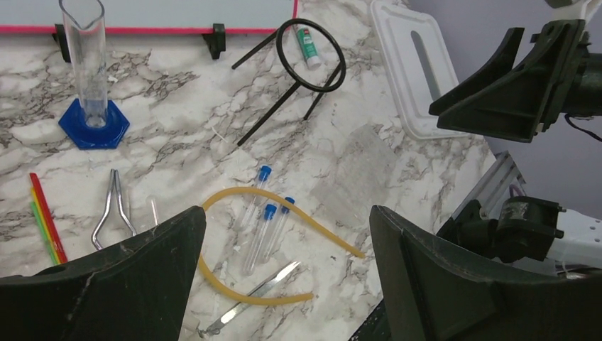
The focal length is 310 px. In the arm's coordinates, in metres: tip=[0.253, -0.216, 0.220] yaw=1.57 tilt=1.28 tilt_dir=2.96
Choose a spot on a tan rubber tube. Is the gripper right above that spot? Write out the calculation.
Tan rubber tube: at (249, 300)
Going straight down, the gripper lands at: (194, 253)
Offset right in the image ≈ 0.061 m
Offset up in the image ≈ -0.046 m
Image right, in the arm's axes = (cos(yaw), sin(yaw)) = (cos(1.57), sin(1.57)) = (0.001, 1.000)
Image up, in the arm's axes = (-sin(yaw), cos(yaw)) = (-1.000, 0.001)
Move = offset right × image right + offset up × image up = 0.061 × (0.001, 1.000) + (-0.046) × (-1.000, 0.001) = (0.046, 0.061) m
New position = tip + move = (0.253, -0.216) + (0.046, 0.061) = (0.299, -0.155) m
Length of the move = √(0.046² + 0.061²) = 0.076 m
Lined up (within 0.02 m)? 0.076 ≥ 0.02, so no
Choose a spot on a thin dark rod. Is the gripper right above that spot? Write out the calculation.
Thin dark rod: at (268, 39)
Going straight down, the gripper lands at: (194, 253)
Offset right in the image ≈ 0.064 m
Offset up in the image ≈ 0.293 m
Image right, in the arm's axes = (cos(yaw), sin(yaw)) = (cos(1.57), sin(1.57)) = (0.001, 1.000)
Image up, in the arm's axes = (-sin(yaw), cos(yaw)) = (-1.000, 0.001)
Move = offset right × image right + offset up × image up = 0.064 × (0.001, 1.000) + 0.293 × (-1.000, 0.001) = (-0.293, 0.064) m
New position = tip + move = (0.253, -0.216) + (-0.293, 0.064) = (-0.040, -0.152) m
Length of the move = √((-0.293)² + 0.064²) = 0.300 m
Lined up (within 0.02 m)? 0.300 ≥ 0.02, so no
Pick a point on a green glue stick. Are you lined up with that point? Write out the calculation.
Green glue stick: at (310, 60)
Going straight down, the gripper lands at: (194, 253)
Offset right in the image ≈ 0.131 m
Offset up in the image ≈ 0.285 m
Image right, in the arm's axes = (cos(yaw), sin(yaw)) = (cos(1.57), sin(1.57)) = (0.001, 1.000)
Image up, in the arm's axes = (-sin(yaw), cos(yaw)) = (-1.000, 0.001)
Move = offset right × image right + offset up × image up = 0.131 × (0.001, 1.000) + 0.285 × (-1.000, 0.001) = (-0.285, 0.131) m
New position = tip + move = (0.253, -0.216) + (-0.285, 0.131) = (-0.032, -0.085) m
Length of the move = √((-0.285)² + 0.131²) = 0.314 m
Lined up (within 0.02 m)? 0.314 ≥ 0.02, so no
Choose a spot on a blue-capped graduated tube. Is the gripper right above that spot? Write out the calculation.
Blue-capped graduated tube: at (266, 222)
Going straight down, the gripper lands at: (194, 253)
Offset right in the image ≈ 0.079 m
Offset up in the image ≈ 0.040 m
Image right, in the arm's axes = (cos(yaw), sin(yaw)) = (cos(1.57), sin(1.57)) = (0.001, 1.000)
Image up, in the arm's axes = (-sin(yaw), cos(yaw)) = (-1.000, 0.001)
Move = offset right × image right + offset up × image up = 0.079 × (0.001, 1.000) + 0.040 × (-1.000, 0.001) = (-0.040, 0.079) m
New position = tip + move = (0.253, -0.216) + (-0.040, 0.079) = (0.213, -0.137) m
Length of the move = √((-0.040)² + 0.079²) = 0.089 m
Lined up (within 0.02 m)? 0.089 ≥ 0.02, so no
